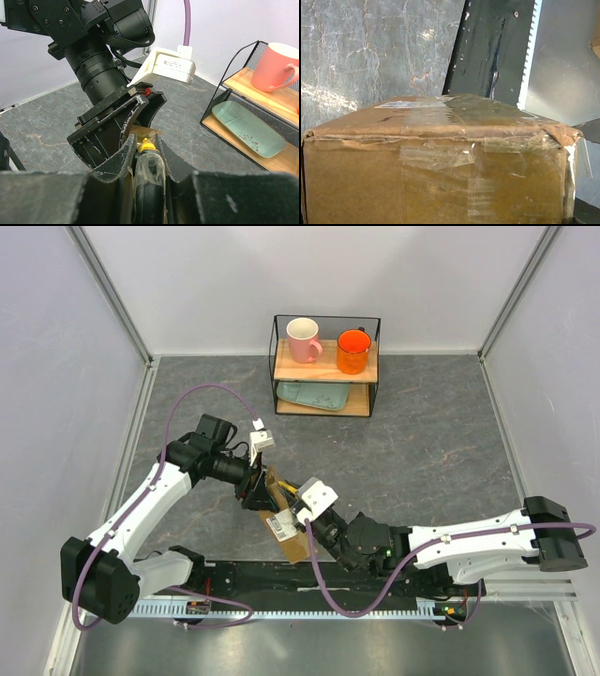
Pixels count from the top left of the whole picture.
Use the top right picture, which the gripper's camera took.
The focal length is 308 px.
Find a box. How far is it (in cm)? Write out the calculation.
Position in the image: (435, 208)
Endpoints: (302, 206), (572, 206)
Apparent span = 572 − 302 = 270 px
Physical span ≈ 7.0 cm
Depth = focal length × physical span ÷ apparent span = 308 × 7.0 ÷ 270 = 8.0 cm
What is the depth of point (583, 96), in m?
0.521
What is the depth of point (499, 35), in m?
0.420
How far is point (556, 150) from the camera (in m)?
0.078
